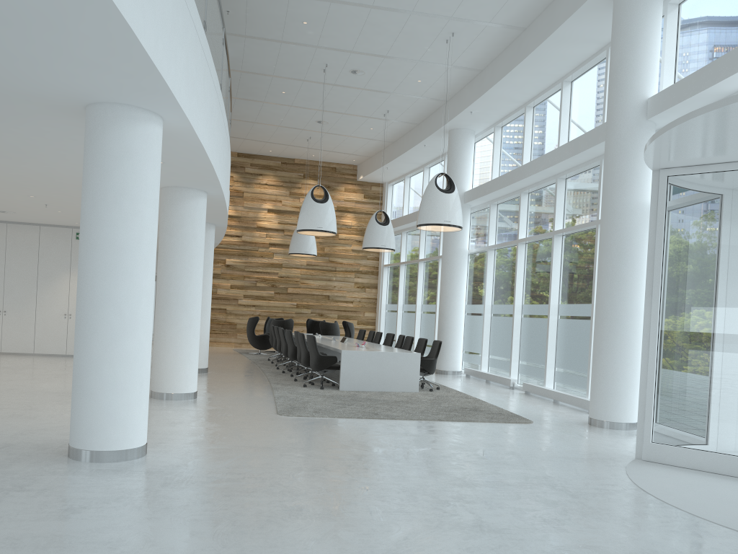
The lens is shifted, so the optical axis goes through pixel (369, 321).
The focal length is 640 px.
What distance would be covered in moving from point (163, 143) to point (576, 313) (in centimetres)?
784

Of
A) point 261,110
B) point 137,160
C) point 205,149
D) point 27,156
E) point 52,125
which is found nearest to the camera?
point 137,160

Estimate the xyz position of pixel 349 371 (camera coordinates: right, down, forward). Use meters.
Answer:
(-0.34, 0.89, 11.48)

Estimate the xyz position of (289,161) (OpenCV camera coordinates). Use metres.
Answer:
(-2.79, -5.60, 22.36)

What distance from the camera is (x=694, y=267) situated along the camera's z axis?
21.7 ft

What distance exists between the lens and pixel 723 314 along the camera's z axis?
6433 mm

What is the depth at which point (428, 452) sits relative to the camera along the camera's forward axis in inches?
263

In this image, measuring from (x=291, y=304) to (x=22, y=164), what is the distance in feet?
47.0

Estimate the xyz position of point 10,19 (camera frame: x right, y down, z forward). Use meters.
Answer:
(-2.21, -1.86, 3.93)

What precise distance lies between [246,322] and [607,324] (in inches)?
600

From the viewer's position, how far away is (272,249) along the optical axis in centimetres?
2228

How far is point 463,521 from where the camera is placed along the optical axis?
4459mm

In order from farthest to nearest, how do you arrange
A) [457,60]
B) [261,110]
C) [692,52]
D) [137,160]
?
[261,110] → [457,60] → [692,52] → [137,160]

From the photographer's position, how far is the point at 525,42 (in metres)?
11.5

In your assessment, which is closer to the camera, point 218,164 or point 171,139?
point 171,139

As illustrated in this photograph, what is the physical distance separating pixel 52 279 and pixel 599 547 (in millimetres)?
14343

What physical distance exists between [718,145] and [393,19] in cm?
732

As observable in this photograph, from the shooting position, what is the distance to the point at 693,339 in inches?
260

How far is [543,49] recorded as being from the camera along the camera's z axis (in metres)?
11.1

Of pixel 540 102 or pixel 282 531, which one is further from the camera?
pixel 540 102

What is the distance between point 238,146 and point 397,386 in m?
12.7

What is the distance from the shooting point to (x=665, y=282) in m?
6.79

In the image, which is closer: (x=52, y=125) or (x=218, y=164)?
(x=52, y=125)
